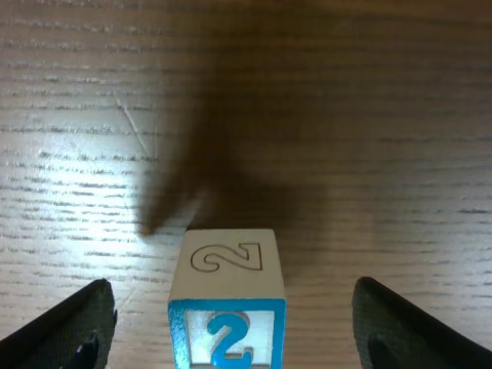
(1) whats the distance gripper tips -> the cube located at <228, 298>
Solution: 1.6cm
